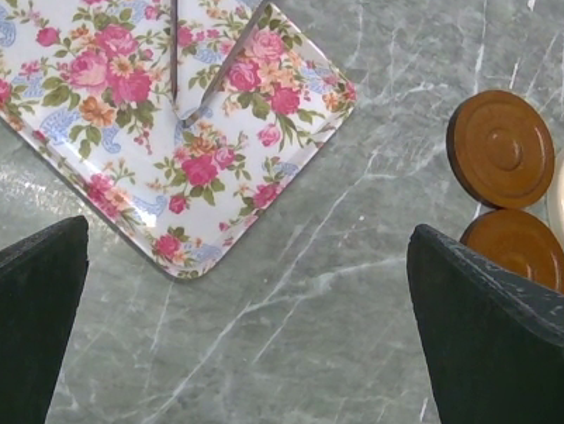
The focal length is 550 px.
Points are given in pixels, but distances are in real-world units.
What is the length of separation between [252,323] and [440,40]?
31.0cm

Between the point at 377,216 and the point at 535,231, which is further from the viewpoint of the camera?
the point at 535,231

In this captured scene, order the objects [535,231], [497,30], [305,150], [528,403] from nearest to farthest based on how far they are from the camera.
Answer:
[528,403] < [305,150] < [535,231] < [497,30]

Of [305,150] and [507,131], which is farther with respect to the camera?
[507,131]

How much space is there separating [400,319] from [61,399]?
0.833 feet

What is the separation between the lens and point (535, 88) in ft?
1.747

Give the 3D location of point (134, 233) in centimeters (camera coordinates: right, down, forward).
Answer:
(-10.2, 1.4, 38.0)

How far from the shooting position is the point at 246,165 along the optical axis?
42.1 cm

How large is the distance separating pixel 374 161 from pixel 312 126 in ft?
0.201

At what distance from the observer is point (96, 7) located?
40.1cm

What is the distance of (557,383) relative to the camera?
74mm

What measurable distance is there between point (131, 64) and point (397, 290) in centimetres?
27.2

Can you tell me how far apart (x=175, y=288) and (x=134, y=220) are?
0.056 metres

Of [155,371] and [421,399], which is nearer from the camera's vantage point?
[155,371]

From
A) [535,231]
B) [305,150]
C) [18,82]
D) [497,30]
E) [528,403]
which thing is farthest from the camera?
[497,30]

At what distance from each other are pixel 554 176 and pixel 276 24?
291 millimetres

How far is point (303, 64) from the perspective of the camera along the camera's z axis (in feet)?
1.480

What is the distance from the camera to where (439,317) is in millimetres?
123

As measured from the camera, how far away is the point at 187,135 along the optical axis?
410 millimetres

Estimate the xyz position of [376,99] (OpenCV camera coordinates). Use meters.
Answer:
(0.081, -0.098, 0.473)

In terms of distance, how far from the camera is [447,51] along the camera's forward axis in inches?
19.91

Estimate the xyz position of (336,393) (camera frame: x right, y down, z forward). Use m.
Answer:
(0.040, 0.134, 0.420)

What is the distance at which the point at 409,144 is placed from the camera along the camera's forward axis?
1.560 feet
